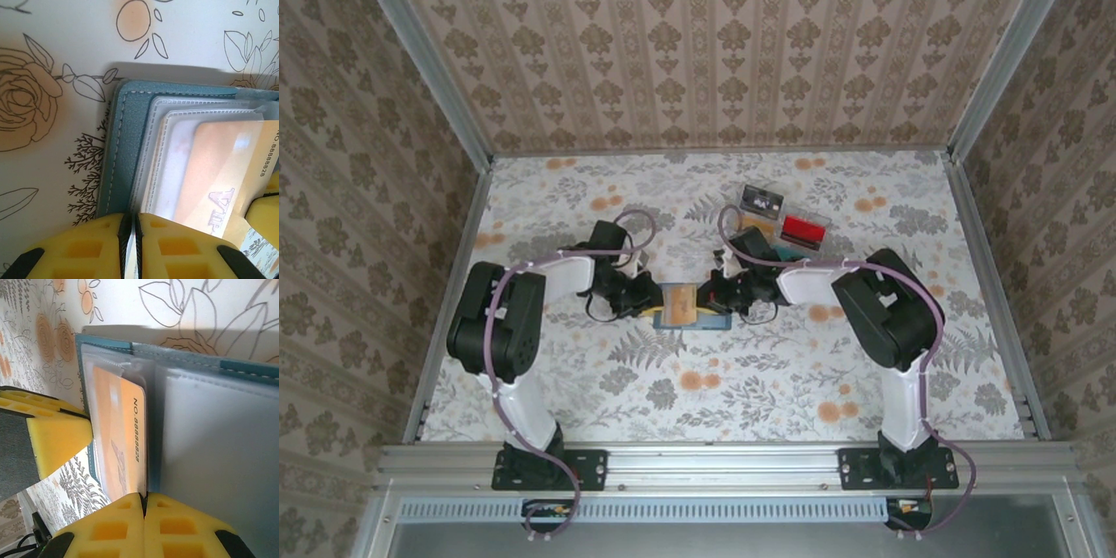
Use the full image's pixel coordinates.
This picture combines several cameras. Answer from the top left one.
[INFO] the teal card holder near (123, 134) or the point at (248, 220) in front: teal card holder near (123, 134)
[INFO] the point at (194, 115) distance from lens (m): 0.08
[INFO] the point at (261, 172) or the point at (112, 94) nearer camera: point at (112, 94)
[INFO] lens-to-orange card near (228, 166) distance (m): 0.11
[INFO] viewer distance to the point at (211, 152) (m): 0.10
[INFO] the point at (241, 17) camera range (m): 0.10
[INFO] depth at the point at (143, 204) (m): 0.09
